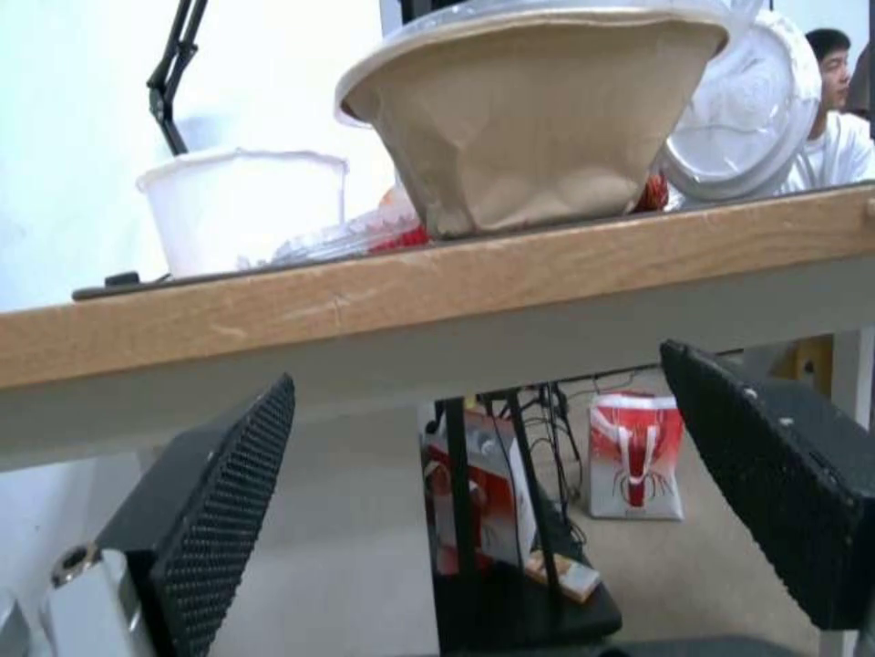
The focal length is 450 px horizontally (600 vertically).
Which sits closer to the camera, the tan bowl near x=527, y=119 or the bag near x=636, y=430, in this frame? Answer: tan bowl
Before I do anything, I need to know how wide the bag near x=636, y=430 is. Give it in inches. Answer: 10.7
I need the actual distance from the tan bowl near x=527, y=119 to the bag near x=636, y=430, not the on-screen one. Give it in inches. Answer: 56.4
